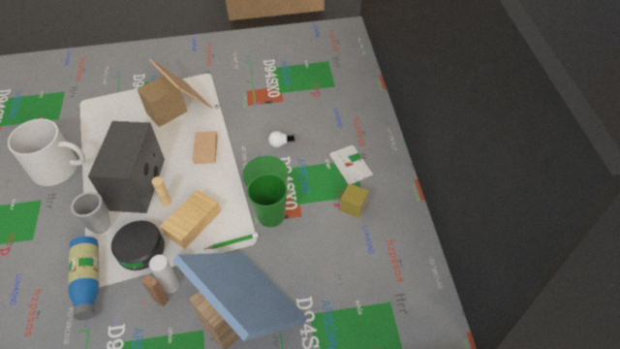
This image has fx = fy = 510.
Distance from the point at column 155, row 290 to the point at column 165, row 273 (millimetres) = 28
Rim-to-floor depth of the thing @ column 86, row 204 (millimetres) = 64
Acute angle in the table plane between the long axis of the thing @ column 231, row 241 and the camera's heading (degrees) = 75
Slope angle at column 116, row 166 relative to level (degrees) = 0
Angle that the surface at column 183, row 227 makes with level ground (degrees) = 0
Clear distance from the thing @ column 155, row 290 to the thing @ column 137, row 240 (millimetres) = 52
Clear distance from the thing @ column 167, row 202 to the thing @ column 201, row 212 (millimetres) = 38
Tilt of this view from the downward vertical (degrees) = 38
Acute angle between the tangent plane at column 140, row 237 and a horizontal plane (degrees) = 0
